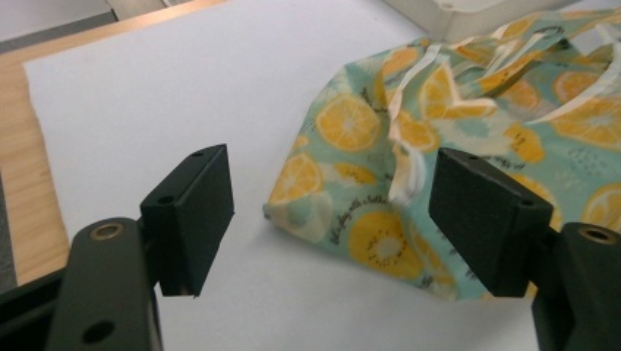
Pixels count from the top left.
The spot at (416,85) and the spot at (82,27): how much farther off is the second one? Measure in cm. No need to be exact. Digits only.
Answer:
114
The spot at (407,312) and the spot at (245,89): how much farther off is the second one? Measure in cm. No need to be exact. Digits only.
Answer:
11
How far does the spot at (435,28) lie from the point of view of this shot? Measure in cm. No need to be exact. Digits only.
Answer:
34
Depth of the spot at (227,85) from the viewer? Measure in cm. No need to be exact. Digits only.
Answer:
30
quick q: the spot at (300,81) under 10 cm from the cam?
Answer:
nope
